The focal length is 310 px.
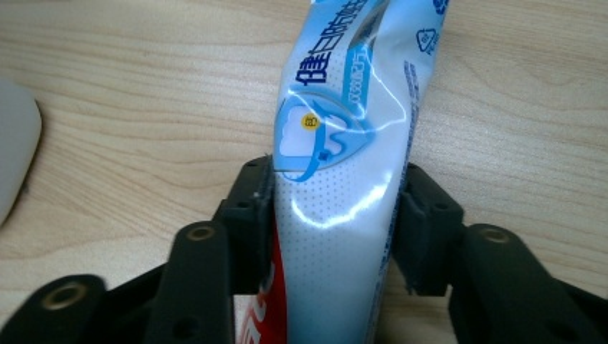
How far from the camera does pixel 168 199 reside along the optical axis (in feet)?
0.40

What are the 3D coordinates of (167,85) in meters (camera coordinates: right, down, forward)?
(-0.056, -0.036, 0.129)

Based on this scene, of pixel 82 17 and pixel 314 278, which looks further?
pixel 82 17

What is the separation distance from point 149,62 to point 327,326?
123 mm

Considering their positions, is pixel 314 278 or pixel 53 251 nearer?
pixel 314 278

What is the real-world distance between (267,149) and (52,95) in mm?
99

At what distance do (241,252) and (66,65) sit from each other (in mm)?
127

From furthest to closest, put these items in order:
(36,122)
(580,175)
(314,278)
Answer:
1. (36,122)
2. (580,175)
3. (314,278)

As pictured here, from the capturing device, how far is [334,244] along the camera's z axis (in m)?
0.07

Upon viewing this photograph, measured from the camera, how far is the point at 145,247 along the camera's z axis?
0.12m

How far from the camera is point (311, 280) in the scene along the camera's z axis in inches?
2.99

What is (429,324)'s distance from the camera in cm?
10.3

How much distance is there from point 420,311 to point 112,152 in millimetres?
131

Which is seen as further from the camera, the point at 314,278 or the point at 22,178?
the point at 22,178

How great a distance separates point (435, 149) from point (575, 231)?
52mm

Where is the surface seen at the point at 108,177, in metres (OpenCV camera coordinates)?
(-0.079, 0.002, 0.125)

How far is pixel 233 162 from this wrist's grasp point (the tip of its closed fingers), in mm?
38

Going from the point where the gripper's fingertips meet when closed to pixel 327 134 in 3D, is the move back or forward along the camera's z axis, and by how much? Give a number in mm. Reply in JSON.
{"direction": "back", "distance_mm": 33}

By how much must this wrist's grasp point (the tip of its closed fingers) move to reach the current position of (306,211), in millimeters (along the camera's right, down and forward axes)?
(-8, 3, -34)

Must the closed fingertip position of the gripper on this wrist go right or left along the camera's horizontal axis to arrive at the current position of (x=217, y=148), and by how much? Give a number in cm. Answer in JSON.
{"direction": "left", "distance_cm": 4.3}

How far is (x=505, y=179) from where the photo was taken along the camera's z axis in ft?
0.35

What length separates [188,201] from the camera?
0.12m

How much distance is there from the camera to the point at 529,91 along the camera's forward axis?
0.367 feet

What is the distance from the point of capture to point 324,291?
0.07m

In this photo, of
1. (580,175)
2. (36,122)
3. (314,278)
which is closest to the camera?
(314,278)

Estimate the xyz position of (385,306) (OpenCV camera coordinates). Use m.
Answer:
(0.028, 0.046, 0.106)
